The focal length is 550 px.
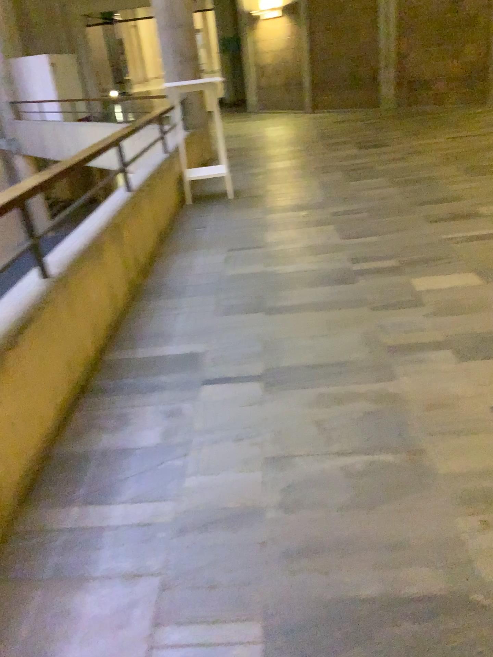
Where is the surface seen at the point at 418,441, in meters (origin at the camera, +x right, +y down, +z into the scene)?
(0.66, 0.46, 2.07)

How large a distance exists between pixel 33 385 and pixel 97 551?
79cm

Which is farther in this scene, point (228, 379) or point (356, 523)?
point (228, 379)

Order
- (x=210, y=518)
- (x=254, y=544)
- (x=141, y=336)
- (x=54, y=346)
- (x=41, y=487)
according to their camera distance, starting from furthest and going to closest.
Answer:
(x=141, y=336), (x=54, y=346), (x=41, y=487), (x=210, y=518), (x=254, y=544)

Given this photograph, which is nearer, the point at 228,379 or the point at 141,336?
the point at 228,379

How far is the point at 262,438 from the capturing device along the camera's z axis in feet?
7.23

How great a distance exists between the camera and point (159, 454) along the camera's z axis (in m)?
2.19

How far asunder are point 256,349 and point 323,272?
1.09 m

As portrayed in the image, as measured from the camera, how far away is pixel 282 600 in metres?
1.54

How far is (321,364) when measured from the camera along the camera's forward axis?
2.65 meters

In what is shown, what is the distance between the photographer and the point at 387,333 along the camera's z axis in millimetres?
2838

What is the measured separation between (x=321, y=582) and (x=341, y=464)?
51 centimetres

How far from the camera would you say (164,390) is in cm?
261

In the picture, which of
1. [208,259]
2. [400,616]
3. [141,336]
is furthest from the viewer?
[208,259]

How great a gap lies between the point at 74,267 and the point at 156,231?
1.79 m

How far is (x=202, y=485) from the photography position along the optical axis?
6.56ft

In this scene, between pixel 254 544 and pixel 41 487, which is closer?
pixel 254 544

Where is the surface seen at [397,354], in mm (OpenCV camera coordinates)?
(740, 159, 2646)

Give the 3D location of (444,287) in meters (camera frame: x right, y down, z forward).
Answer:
(1.19, -0.20, 3.26)

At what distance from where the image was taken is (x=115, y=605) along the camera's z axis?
1584 mm

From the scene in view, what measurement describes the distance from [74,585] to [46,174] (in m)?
1.76

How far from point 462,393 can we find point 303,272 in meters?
1.68

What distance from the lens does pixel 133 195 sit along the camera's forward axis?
407 cm
